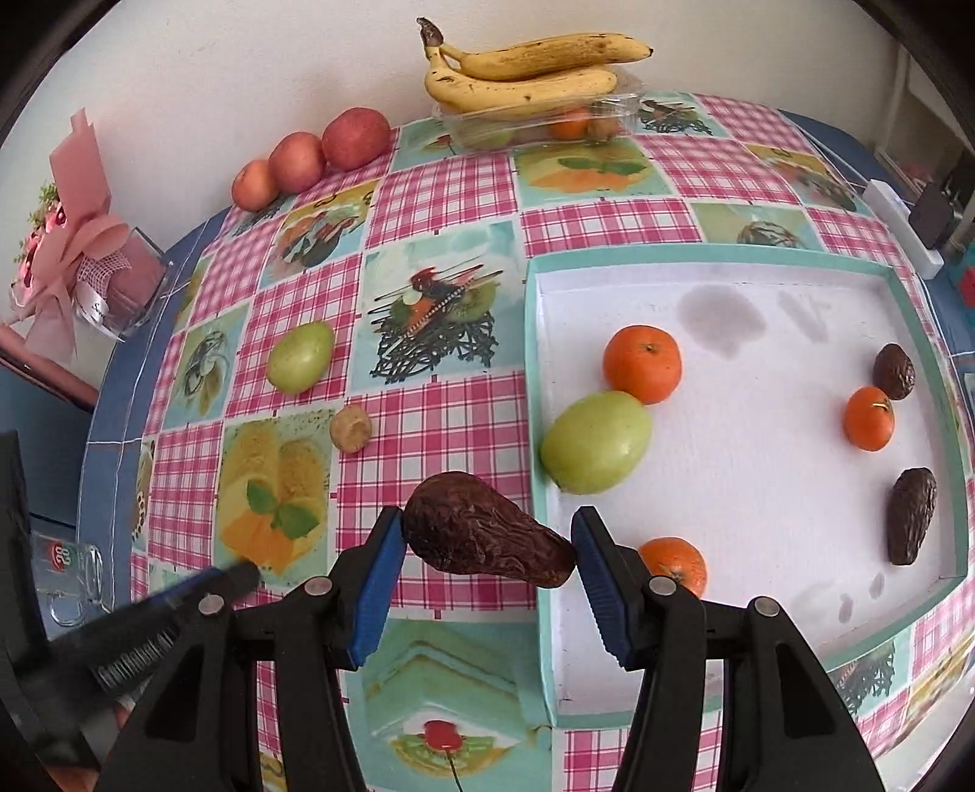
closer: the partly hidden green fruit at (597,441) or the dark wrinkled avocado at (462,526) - The dark wrinkled avocado
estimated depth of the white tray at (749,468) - 15.2 cm
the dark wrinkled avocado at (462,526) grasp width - 2.6 cm
